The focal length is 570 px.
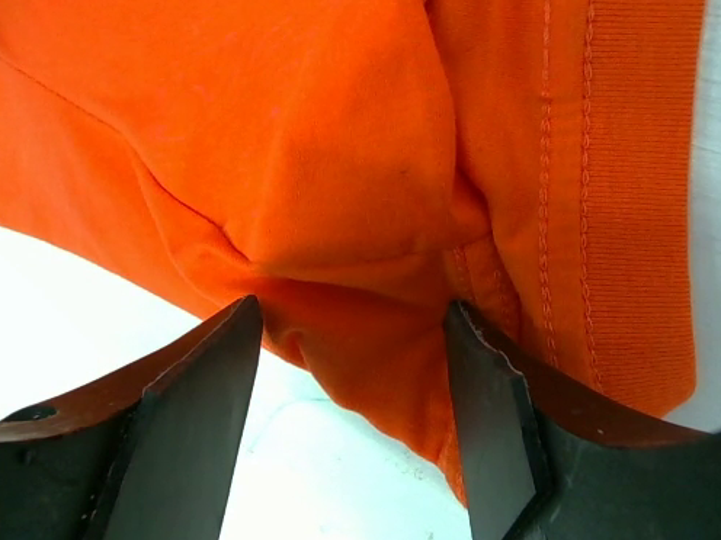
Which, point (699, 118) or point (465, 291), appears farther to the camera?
point (465, 291)

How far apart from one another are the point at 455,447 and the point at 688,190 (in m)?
0.085

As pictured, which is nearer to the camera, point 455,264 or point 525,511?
point 525,511

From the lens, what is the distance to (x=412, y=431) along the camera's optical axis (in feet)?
0.509

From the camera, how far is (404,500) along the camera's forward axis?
0.599 feet

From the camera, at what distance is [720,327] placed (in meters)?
0.116

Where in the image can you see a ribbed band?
(624,154)

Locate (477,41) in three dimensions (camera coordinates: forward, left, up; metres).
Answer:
(0.116, -0.024, 0.048)

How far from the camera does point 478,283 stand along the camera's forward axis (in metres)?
0.133

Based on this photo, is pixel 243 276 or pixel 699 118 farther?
pixel 243 276

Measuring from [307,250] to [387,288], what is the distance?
0.071 feet

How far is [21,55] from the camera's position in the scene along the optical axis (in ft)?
0.608

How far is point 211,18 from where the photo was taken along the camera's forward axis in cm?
14.7

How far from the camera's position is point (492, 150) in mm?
119

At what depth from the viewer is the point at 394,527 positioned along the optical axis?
18.9 centimetres

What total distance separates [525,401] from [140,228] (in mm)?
149

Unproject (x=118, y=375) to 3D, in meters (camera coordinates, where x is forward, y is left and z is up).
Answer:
(0.095, 0.040, -0.017)

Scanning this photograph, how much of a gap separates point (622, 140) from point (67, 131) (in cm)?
17.2
